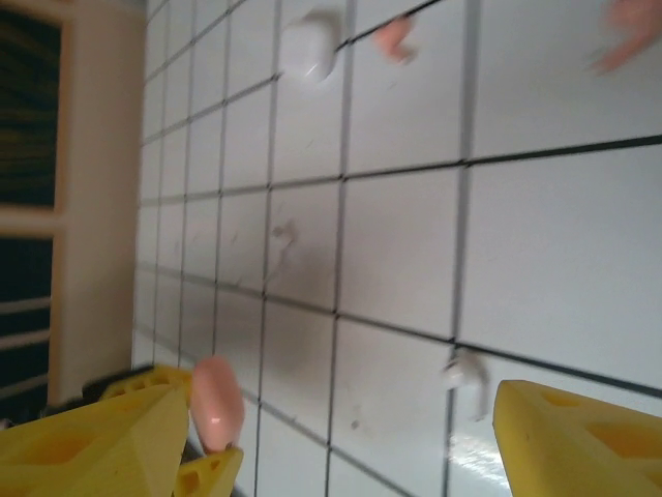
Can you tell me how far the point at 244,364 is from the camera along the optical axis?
404mm

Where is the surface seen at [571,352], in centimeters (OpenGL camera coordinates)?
(10.8, -4.5, -18.2)

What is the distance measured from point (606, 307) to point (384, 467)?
0.169 meters

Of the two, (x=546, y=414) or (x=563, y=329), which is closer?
(x=546, y=414)

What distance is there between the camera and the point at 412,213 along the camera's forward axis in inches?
9.91

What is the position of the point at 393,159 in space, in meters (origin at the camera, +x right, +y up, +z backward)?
(0.041, 0.060, -0.264)

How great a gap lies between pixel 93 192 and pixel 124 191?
50 mm

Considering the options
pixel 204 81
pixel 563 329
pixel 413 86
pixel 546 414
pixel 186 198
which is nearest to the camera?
pixel 546 414

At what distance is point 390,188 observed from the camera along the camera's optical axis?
0.871 feet

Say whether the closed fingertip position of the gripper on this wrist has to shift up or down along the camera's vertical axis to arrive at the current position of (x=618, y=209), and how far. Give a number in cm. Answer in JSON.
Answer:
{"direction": "up", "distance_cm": 5.3}

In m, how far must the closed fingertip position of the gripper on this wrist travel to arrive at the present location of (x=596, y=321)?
0.140

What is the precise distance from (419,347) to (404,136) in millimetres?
131

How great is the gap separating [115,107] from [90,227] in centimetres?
21.8

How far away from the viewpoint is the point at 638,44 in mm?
166

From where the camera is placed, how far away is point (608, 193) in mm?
173

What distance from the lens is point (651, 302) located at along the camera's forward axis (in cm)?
16.1

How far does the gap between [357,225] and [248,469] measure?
0.887 feet

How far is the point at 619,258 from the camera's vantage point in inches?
6.68

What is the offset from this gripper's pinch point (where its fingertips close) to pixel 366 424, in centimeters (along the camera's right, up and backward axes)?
(2.2, -8.2, -18.3)

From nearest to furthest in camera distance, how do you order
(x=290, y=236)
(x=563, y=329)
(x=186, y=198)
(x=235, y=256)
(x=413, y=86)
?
1. (x=563, y=329)
2. (x=413, y=86)
3. (x=290, y=236)
4. (x=235, y=256)
5. (x=186, y=198)

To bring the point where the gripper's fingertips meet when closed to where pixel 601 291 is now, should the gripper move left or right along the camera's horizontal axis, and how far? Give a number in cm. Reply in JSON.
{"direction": "right", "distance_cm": 11.4}

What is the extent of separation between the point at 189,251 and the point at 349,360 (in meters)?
0.304

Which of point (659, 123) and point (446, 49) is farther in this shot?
point (446, 49)

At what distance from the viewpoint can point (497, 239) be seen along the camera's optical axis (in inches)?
8.28

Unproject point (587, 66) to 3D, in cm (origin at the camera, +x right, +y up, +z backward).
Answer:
(11.4, 8.3, -18.0)

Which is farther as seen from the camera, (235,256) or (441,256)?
(235,256)

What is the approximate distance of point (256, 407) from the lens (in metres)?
0.384
